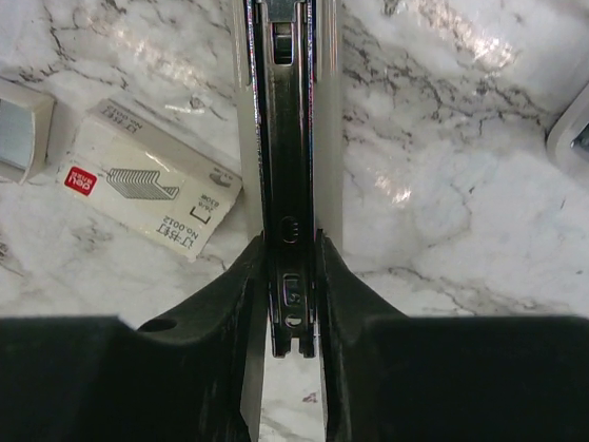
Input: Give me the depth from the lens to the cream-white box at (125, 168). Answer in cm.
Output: approx. 13.5 centimeters
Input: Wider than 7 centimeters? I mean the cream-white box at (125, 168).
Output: no
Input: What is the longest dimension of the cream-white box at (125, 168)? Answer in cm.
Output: approx. 5.3 centimeters
